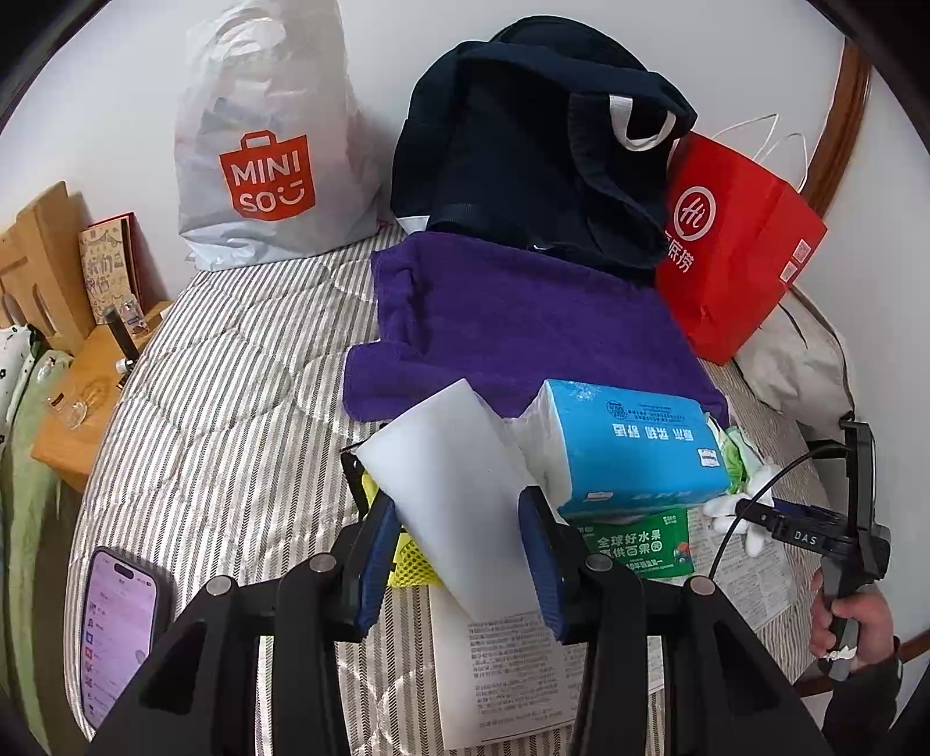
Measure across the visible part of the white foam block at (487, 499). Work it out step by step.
Actual span ≈ 4.7 cm
Edge pixels: (419, 546), (527, 473)
Span in the image = √((527 - 419)² + (546 - 473)²) = 130 px
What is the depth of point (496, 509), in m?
0.118
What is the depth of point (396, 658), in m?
0.161
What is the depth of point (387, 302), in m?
0.273
